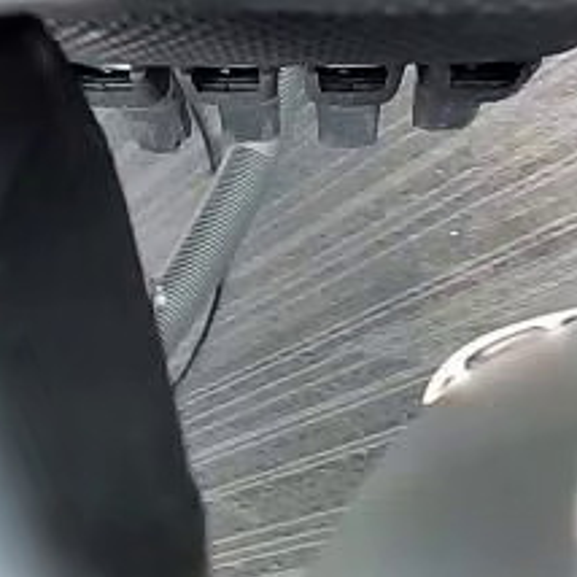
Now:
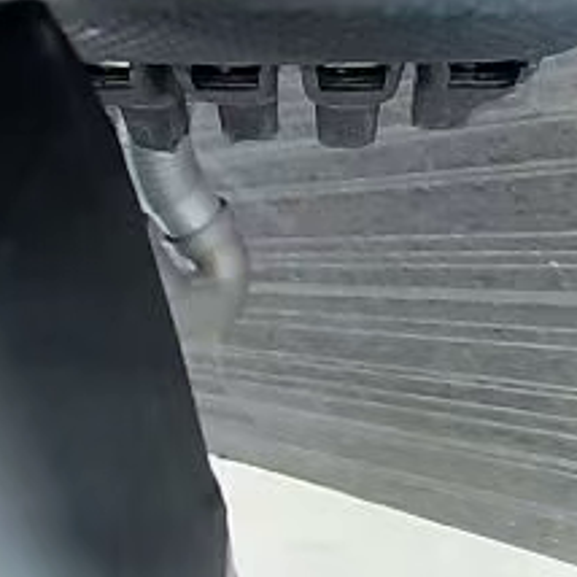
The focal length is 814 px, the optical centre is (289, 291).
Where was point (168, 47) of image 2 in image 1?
on the gripper
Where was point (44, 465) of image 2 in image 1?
on the gripper
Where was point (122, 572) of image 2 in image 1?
on the gripper
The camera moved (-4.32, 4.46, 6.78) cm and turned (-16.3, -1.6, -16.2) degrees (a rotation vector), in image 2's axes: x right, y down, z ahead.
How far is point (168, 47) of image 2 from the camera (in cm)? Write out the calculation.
In image 1: it moves with the camera, so can't triangulate
Depth by eye ≈ 9.1 cm
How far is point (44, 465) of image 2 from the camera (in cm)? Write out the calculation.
In image 1: it moves with the camera, so can't triangulate
Depth by eye ≈ 5.8 cm
